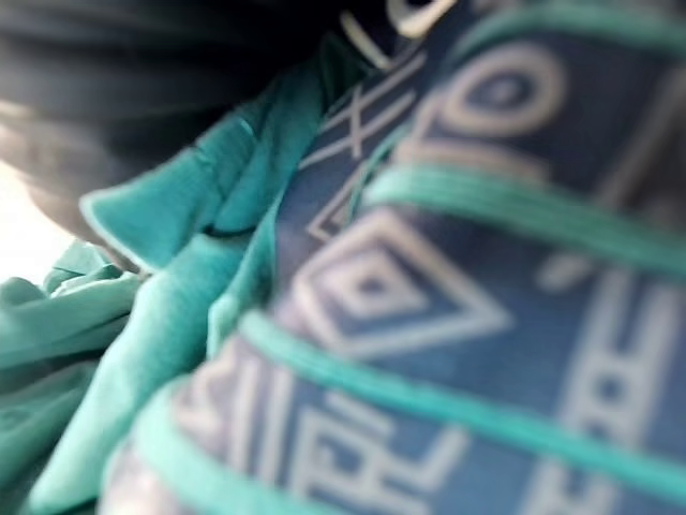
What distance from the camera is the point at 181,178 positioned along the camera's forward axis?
0.220ft

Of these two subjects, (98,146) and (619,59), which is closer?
(619,59)

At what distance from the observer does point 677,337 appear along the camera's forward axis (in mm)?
37

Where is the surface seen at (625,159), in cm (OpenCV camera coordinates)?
(4.0, -1.5, 4.5)

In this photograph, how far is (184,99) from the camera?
0.205ft

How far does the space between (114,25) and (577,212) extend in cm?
7.4

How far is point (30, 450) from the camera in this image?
71 mm

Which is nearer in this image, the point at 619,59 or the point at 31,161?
the point at 619,59

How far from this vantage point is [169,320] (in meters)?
0.061

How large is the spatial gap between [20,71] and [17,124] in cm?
1.6

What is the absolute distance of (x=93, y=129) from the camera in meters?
0.070

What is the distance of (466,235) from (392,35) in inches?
1.80

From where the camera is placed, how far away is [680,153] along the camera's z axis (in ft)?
0.129

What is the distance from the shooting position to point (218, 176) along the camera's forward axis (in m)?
0.065

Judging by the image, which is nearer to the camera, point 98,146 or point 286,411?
point 286,411

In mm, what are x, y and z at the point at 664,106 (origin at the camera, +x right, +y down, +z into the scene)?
(40, -20, 39)

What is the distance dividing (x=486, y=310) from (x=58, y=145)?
96mm

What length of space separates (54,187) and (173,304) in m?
0.045

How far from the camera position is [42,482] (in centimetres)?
6.3

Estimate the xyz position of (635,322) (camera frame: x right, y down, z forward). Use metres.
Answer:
(0.037, 0.006, 0.040)
